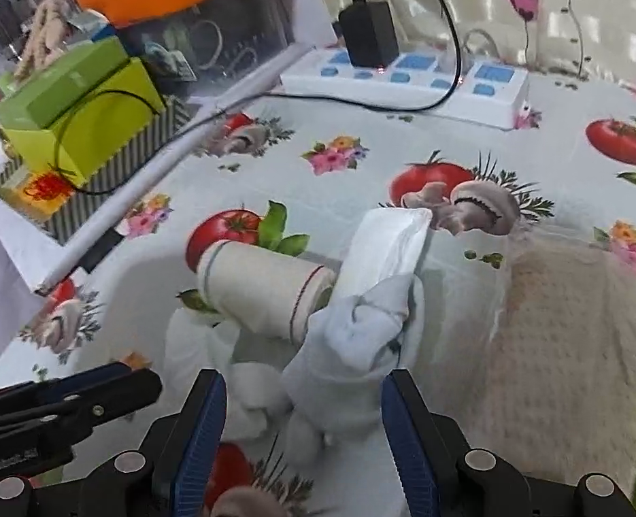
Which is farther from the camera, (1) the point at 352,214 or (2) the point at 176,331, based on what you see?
(1) the point at 352,214

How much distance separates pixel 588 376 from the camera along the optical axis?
0.412ft

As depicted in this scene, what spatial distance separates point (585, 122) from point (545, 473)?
32.6 cm

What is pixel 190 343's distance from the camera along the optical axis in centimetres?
21.4

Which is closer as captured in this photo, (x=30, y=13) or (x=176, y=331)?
(x=176, y=331)

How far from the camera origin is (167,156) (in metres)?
0.45

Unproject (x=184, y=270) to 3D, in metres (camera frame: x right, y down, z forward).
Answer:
(-0.103, 0.009, 0.314)

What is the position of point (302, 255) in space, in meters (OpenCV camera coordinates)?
(-0.011, -0.002, 0.290)

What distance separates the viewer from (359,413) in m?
0.17

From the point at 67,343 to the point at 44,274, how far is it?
12.4 centimetres

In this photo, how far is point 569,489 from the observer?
0.223 feet

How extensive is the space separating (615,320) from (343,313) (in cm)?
11.7

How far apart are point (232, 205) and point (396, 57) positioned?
230 millimetres

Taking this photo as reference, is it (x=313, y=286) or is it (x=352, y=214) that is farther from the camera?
(x=352, y=214)

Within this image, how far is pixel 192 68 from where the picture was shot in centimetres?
49.7

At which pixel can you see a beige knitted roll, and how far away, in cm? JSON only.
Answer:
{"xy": [568, 350], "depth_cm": 13.6}

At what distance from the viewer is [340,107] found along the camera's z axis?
16.05 inches

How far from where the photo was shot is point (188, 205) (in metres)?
0.37
